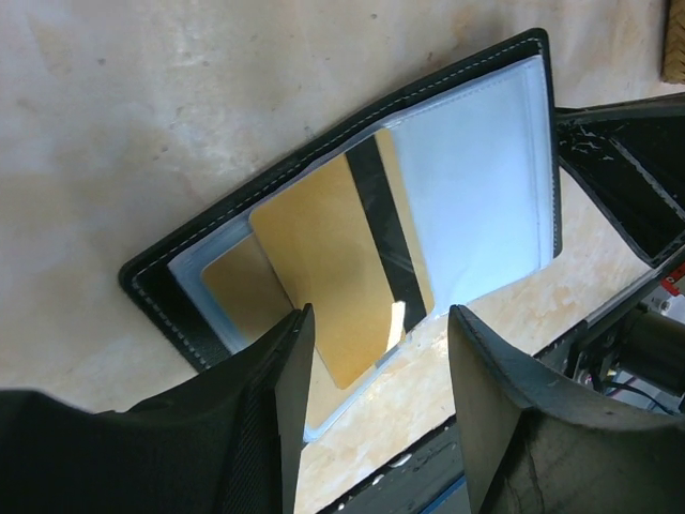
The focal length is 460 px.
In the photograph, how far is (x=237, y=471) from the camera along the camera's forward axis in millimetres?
71

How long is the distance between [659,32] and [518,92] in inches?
7.01

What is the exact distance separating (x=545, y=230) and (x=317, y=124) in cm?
11.5

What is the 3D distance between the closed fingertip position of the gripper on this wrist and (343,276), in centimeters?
2.0

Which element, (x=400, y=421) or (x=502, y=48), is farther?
(x=400, y=421)

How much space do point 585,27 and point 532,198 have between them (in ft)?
0.315

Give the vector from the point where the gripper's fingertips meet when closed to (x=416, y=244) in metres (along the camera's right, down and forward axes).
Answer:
(0.016, -0.024, 0.023)

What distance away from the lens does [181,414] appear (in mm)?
67

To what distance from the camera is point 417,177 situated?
15.9 centimetres

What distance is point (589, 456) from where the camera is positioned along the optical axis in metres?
0.047

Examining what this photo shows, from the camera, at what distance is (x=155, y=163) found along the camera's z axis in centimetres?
11.7

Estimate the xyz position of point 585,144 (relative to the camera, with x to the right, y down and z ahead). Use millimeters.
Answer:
(105, -49, 191)

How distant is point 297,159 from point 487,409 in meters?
0.087

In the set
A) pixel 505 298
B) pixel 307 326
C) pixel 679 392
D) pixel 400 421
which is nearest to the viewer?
pixel 307 326

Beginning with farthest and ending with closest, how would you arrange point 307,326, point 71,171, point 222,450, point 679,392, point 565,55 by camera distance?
point 679,392 > point 565,55 > point 307,326 > point 71,171 > point 222,450

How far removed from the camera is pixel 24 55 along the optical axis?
3.71 inches

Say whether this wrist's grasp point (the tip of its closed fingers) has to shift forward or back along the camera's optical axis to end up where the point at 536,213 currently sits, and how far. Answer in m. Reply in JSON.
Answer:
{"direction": "forward", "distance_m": 0.039}

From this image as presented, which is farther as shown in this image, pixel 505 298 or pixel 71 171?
pixel 505 298

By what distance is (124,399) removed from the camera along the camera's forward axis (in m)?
0.136

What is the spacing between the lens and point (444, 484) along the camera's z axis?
29.6cm

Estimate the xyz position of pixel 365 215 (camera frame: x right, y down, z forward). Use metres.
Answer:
(0.008, -0.014, 0.155)

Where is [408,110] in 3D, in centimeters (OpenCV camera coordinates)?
(2.1, -4.7, 14.7)

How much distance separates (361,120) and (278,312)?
2.62 inches

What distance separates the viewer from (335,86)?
13.9 centimetres

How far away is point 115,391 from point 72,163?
6.4cm

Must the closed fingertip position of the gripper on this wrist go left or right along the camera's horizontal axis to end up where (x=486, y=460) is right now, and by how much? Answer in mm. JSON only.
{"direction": "right", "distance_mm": 17}

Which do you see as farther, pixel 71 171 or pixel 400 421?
pixel 400 421
